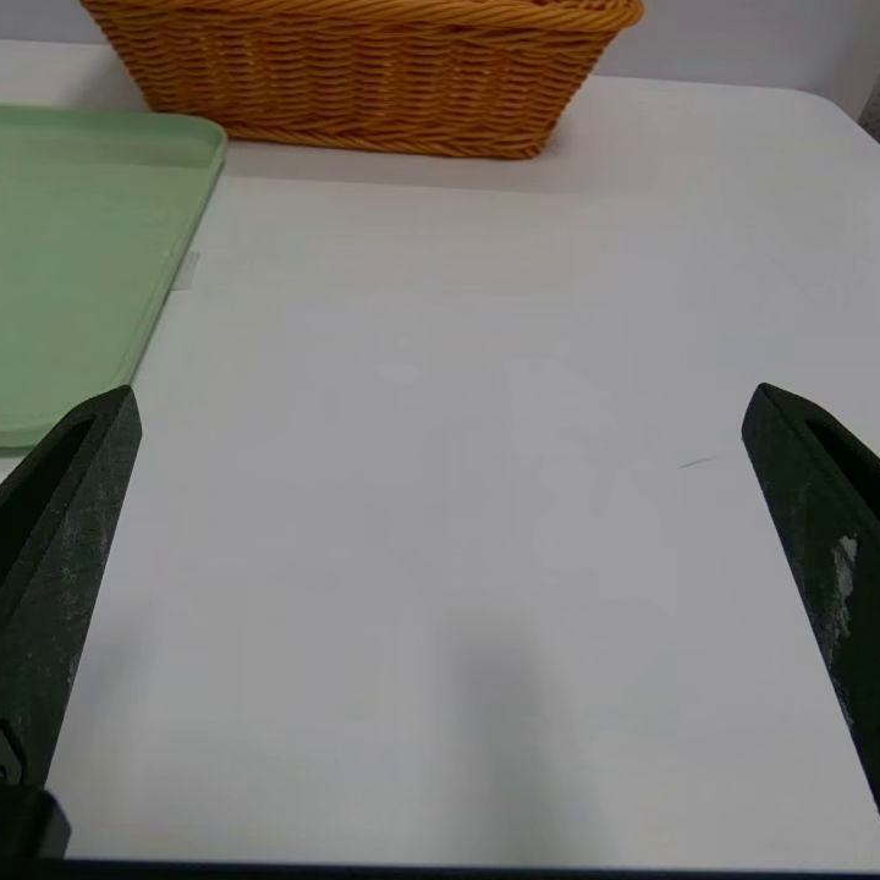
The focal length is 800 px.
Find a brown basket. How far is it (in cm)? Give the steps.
Location: (443, 77)
Endpoints: (133, 78), (583, 78)
Size in the image = 583 - 133 = 450 px
Actual size ≈ 23.7 cm
Distance = focal length · actual size / size in the image = 800 · 23.7 / 450 = 42.1 cm
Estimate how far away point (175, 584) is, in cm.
22.3
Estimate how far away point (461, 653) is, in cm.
21.1
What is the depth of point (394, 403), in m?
0.285
